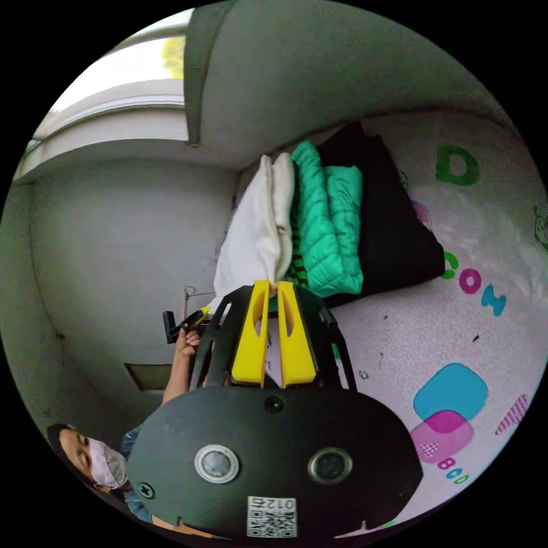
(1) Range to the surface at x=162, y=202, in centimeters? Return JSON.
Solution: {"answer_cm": 84.8}
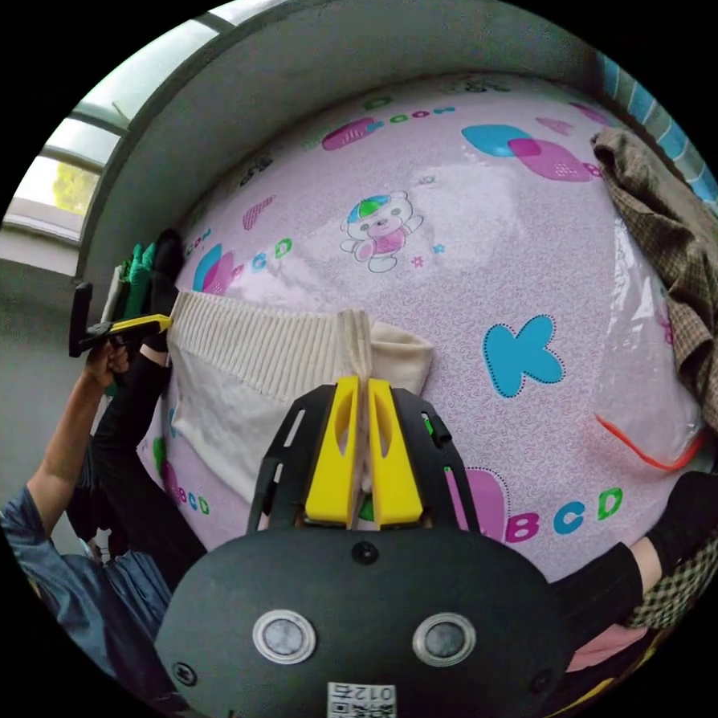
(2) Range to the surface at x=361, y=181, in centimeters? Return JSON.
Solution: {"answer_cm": 28.2}
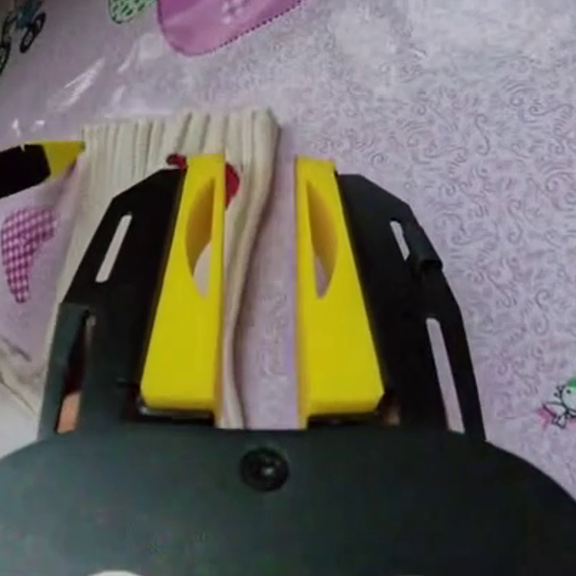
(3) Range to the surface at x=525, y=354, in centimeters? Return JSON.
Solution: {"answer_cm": 13.9}
